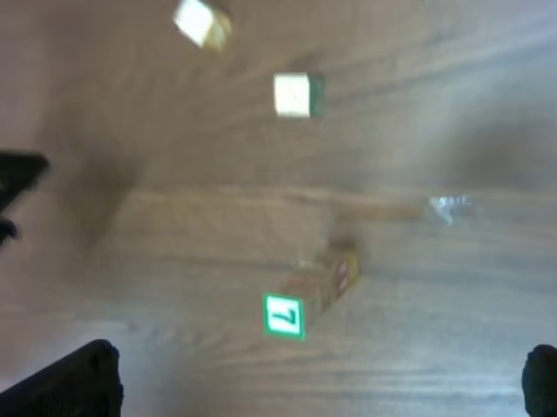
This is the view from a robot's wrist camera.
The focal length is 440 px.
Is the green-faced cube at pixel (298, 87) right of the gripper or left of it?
left

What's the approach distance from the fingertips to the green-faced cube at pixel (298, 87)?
roughly 29.2cm

